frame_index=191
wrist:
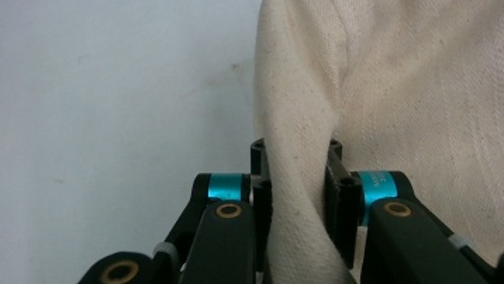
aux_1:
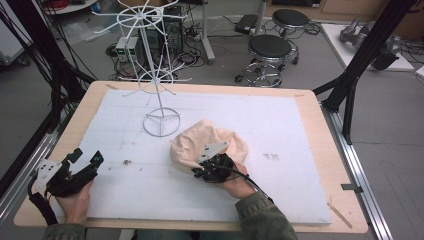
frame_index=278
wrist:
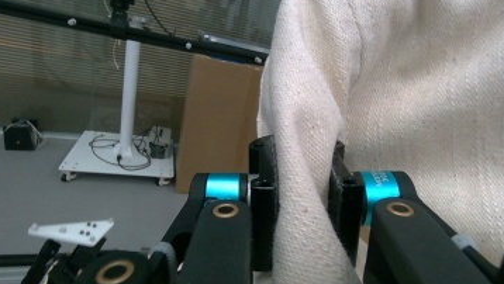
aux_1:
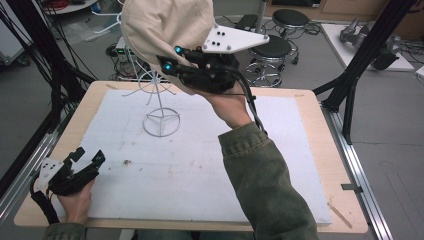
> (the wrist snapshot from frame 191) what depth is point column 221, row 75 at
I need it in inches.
6.9
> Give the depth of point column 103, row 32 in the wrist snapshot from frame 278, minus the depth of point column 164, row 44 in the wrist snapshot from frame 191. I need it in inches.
29.6
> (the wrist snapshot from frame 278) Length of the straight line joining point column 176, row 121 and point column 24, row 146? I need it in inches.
40.7
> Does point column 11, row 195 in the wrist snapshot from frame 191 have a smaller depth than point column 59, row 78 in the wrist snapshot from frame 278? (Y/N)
Y
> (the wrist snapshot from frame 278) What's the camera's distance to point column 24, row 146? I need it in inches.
83.1
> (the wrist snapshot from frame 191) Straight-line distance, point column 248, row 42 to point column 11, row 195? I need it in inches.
5.7
